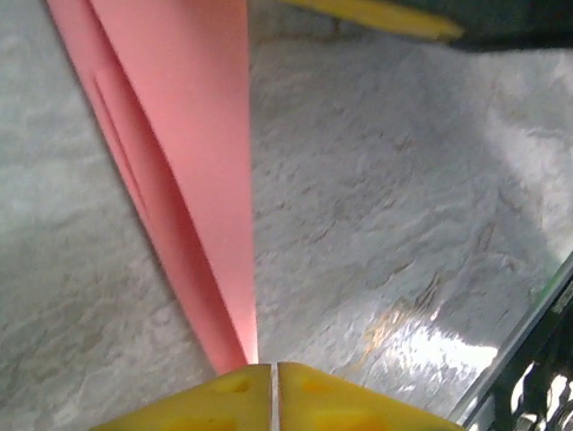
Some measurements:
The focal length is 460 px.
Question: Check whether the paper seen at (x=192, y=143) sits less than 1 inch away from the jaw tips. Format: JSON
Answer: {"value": false}

